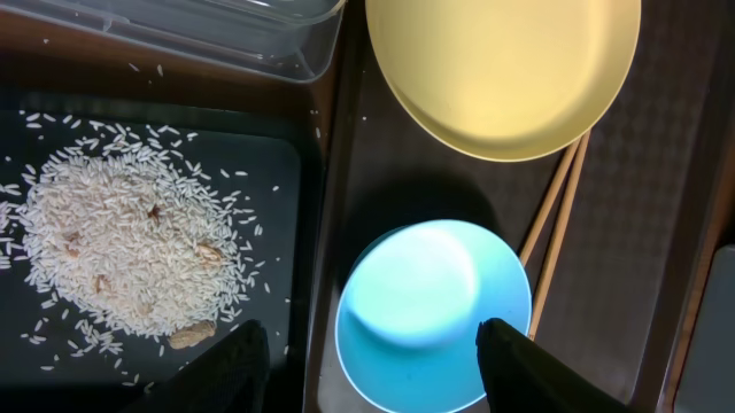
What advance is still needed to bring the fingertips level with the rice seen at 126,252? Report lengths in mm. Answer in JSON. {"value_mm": 102}
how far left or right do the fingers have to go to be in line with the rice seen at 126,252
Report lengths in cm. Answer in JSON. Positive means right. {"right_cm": -13.5}
